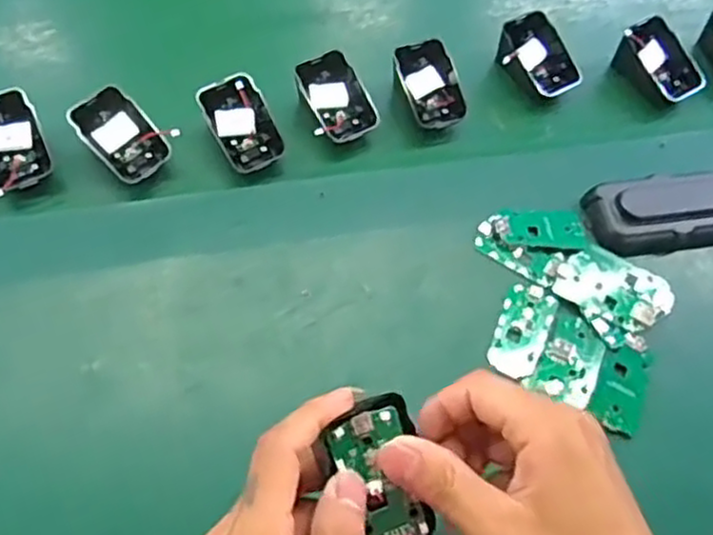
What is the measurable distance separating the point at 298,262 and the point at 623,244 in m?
0.226

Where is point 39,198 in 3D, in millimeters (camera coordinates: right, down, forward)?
(-231, -51, 500)

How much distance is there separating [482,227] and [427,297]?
66mm

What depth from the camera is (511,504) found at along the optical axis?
29.9cm

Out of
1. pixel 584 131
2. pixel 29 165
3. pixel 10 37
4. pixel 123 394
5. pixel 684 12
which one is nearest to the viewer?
pixel 123 394

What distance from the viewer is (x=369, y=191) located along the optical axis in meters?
0.508

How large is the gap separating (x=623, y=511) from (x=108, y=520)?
10.84 inches

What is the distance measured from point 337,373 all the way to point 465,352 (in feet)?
0.274

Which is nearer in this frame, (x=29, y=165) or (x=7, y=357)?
(x=7, y=357)

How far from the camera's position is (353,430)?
0.313m

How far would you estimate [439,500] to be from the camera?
303mm

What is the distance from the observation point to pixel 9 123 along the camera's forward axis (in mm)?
480

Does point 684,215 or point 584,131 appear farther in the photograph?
point 584,131

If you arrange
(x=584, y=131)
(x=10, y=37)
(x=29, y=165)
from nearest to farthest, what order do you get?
1. (x=29, y=165)
2. (x=584, y=131)
3. (x=10, y=37)

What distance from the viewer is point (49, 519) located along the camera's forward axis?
1.327 ft

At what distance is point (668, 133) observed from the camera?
22.13 inches

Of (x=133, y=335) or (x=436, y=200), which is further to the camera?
(x=436, y=200)

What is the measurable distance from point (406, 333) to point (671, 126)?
28.6cm

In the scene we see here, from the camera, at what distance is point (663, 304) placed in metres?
0.480

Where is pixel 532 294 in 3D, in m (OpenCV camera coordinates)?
(0.116, 0.016, 0.482)

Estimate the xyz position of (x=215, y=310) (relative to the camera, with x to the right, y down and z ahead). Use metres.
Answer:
(-0.092, 0.027, 0.457)

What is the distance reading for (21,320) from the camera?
448 millimetres

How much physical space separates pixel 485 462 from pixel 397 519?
0.188 feet
